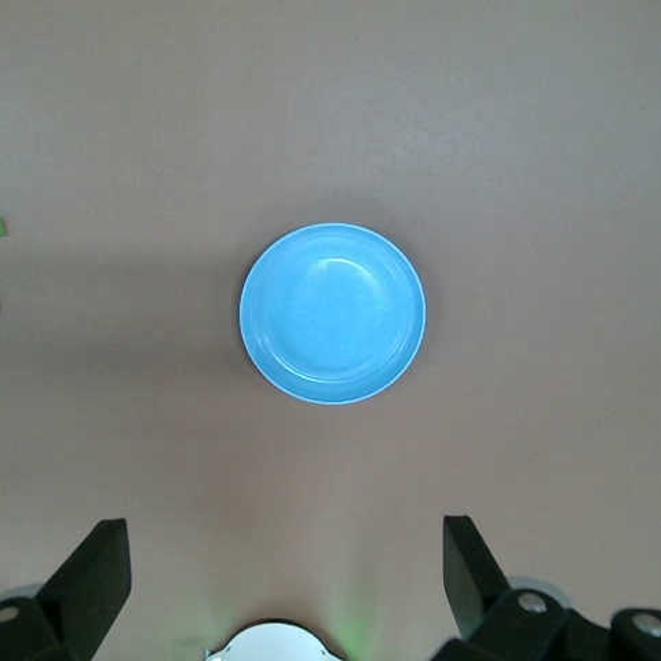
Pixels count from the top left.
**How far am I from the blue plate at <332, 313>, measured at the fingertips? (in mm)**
around 429 millimeters

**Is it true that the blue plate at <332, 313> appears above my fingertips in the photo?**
yes

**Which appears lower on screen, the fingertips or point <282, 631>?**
point <282, 631>

